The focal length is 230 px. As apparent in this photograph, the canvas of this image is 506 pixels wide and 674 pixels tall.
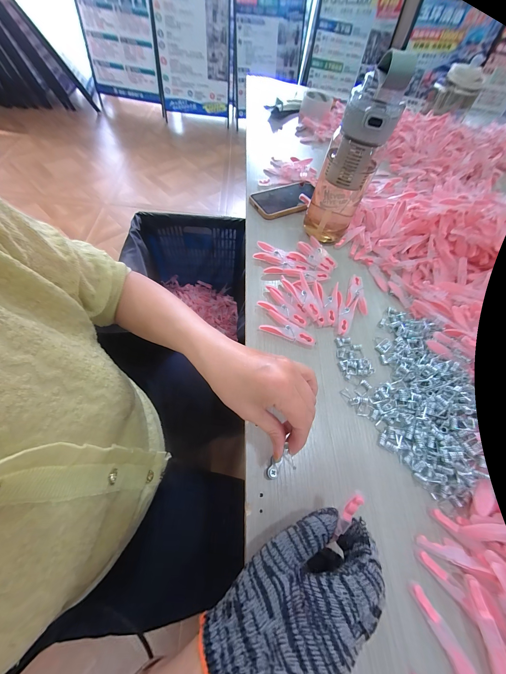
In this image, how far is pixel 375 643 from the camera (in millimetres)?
200

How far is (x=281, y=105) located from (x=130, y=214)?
1.22m

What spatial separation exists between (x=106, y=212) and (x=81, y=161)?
0.57 m

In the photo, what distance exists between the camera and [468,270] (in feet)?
1.29

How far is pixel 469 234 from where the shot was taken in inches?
14.85

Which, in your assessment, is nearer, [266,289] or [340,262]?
[266,289]

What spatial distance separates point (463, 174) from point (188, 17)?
238.9 centimetres

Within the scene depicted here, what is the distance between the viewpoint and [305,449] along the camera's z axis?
10.45 inches

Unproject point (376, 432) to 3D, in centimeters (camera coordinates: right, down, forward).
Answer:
(14.9, 11.5, 28.1)

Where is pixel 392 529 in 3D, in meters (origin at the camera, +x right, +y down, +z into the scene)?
(0.142, 0.197, 0.238)

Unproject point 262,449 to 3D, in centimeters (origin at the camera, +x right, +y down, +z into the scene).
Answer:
(1.1, 12.7, 26.3)

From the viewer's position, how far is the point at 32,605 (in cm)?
15.4

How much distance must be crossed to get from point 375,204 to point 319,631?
581 millimetres

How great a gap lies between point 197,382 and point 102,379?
0.926ft

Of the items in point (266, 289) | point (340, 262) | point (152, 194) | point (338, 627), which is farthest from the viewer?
point (152, 194)

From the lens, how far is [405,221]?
426mm

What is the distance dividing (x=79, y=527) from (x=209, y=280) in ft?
3.68

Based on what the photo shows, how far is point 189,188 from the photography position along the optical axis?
1.66 meters

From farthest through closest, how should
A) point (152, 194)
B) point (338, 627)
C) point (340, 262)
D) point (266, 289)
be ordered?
point (152, 194)
point (340, 262)
point (266, 289)
point (338, 627)

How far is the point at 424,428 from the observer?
0.28 meters

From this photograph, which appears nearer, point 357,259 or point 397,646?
point 397,646

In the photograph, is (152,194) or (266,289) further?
(152,194)

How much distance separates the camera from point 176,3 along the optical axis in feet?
5.50
